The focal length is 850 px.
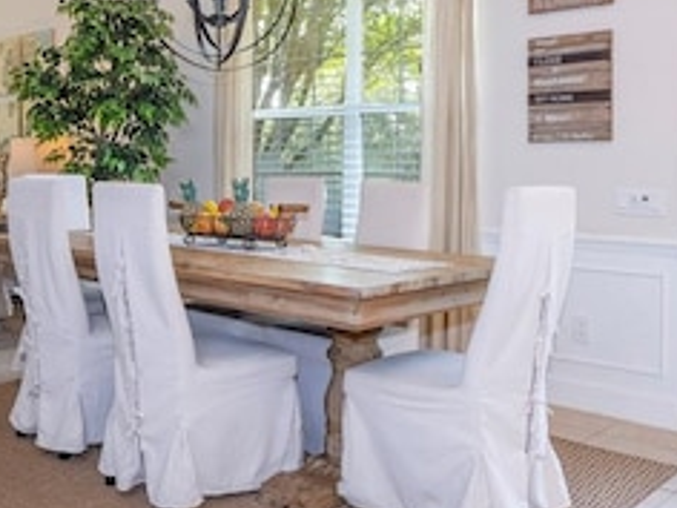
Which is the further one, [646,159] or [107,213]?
[646,159]

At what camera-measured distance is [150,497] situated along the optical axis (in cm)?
270

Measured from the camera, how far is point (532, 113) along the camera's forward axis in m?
4.05

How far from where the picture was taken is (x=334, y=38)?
16.3ft

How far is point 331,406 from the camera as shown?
2.78 metres

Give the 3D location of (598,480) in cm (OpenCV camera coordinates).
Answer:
(89, 78, 317)

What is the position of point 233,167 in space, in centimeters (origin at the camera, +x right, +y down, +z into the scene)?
(-70, -57, 544)

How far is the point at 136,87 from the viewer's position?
509 centimetres

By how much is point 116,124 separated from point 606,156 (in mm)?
2855

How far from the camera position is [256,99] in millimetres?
5367

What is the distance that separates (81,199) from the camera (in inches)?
130

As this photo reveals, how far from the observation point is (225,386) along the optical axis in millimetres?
2776

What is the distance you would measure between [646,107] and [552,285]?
5.06ft

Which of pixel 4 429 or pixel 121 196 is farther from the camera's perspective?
pixel 4 429

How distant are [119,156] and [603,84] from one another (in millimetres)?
2887

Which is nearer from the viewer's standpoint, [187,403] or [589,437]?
[187,403]

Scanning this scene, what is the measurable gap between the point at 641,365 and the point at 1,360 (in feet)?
10.8

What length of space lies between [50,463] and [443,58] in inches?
102

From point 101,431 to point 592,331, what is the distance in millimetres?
2187

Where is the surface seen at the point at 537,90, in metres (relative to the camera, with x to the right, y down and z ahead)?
(0.92, -0.78, 4.02)

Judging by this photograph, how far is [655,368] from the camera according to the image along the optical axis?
3.83 metres
